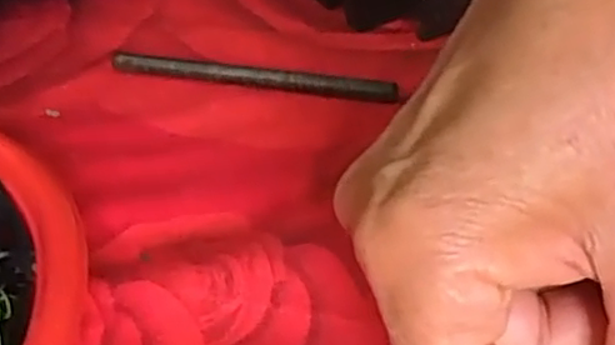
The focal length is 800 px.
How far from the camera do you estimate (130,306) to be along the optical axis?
0.806 ft

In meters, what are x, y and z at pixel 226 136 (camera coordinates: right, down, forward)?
(-0.033, -0.015, 0.327)

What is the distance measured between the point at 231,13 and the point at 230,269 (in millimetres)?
208

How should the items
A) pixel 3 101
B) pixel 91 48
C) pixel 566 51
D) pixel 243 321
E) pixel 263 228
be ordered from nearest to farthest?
pixel 566 51 < pixel 243 321 < pixel 263 228 < pixel 3 101 < pixel 91 48

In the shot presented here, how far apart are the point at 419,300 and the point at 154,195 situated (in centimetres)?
16.6

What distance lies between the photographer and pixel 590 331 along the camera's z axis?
179mm

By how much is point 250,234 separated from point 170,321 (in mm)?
44

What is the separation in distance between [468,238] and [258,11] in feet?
0.986

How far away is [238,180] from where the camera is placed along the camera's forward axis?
300 mm

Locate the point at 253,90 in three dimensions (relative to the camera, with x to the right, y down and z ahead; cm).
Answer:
(-2.5, -3.7, 36.0)

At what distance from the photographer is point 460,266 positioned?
14.8 cm

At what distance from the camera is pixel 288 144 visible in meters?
0.322

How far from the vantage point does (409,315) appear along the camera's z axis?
0.153 metres

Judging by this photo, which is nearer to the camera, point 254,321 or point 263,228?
point 254,321

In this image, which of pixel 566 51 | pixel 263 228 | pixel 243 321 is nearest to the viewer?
pixel 566 51

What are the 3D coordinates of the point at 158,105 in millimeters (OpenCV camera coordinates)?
(-67, -30, 355)

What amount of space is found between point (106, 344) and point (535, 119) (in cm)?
14.8

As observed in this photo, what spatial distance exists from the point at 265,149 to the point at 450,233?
0.582ft

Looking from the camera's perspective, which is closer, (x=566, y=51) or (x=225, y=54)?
(x=566, y=51)

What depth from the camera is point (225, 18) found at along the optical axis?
41.6cm

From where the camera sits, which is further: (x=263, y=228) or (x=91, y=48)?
(x=91, y=48)

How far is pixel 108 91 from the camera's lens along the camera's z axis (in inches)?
14.36

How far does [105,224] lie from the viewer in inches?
11.20
